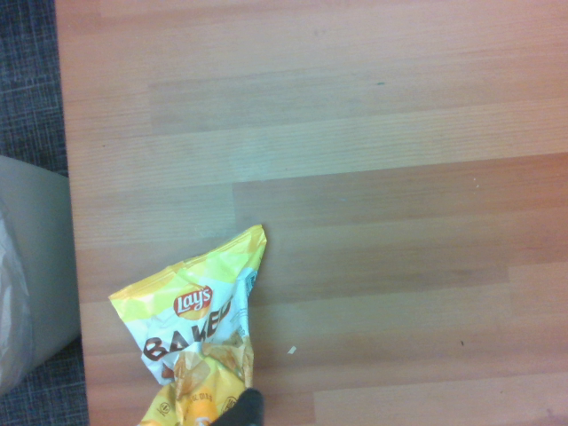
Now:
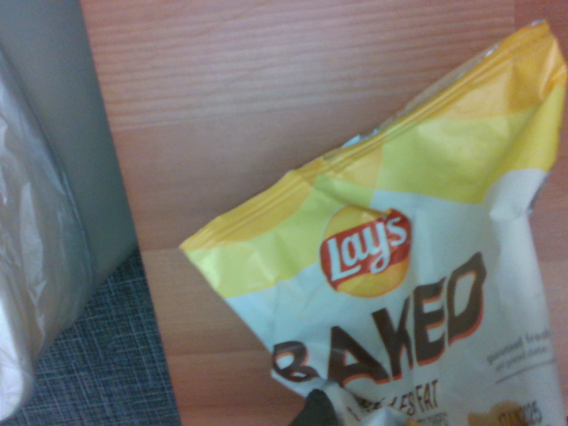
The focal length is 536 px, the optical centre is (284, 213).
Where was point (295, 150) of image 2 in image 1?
[153, 259]
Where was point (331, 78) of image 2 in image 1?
[169, 232]
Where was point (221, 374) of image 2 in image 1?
[112, 366]
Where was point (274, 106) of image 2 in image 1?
[146, 242]
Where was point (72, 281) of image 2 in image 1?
[22, 354]
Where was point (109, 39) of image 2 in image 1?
[80, 213]
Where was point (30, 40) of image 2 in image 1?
[20, 205]
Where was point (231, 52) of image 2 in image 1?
[130, 220]
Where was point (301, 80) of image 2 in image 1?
[157, 232]
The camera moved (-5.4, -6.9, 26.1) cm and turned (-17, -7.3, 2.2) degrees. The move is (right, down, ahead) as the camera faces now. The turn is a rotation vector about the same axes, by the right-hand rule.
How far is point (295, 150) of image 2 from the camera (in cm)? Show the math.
Same point in image 1: (153, 259)
Lens distortion: small
With the camera's turn undone = (153, 259) rotated by (17, 7.3, -2.2) degrees = (221, 102)
Disparity in x = 221 − 295 = -74 px
Pixels from centre = 221 − 284 = -63 px
Depth = (focal length × move right − pixels from centre × move ahead) / disparity = (536 × (-5.4) − (-63) × 26.1) / (-74) = (-2894.4 − (-1644.3)) / (-74) = -1250.1 / (-74) = 16.9 cm
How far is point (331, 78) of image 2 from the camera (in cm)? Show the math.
Same point in image 1: (169, 232)
Lens distortion: small
With the camera's turn undone = (169, 232) rotated by (17, 7.3, -2.2) degrees = (234, 74)
Disparity in x = 234 − 331 = -97 px
Pixels from centre = 234 − 284 = -50 px
Depth = (focal length × move right − pixels from centre × move ahead) / disparity = (536 × (-5.4) − (-50) × 26.1) / (-97) = (-2894.4 − (-1305)) / (-97) = -1589.4 / (-97) = 16.4 cm
